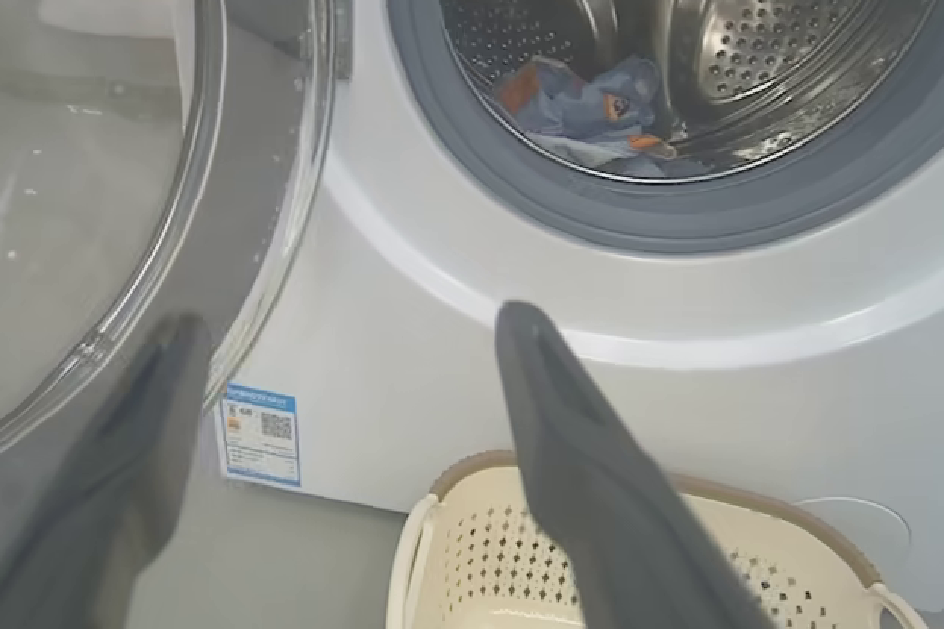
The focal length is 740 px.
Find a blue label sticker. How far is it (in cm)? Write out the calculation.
Pixel: (261, 413)
Edges: (224, 432), (298, 437)
Size in pixels = √((298 − 224)² + (437 − 432)²) = 74 px
Real size ≈ 6.6 cm
Depth = focal length × real size ÷ size in pixels = 740 × 6.6 ÷ 74 = 66.0 cm
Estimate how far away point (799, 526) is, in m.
0.501
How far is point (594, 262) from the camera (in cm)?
49.3
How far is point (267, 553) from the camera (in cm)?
62.7
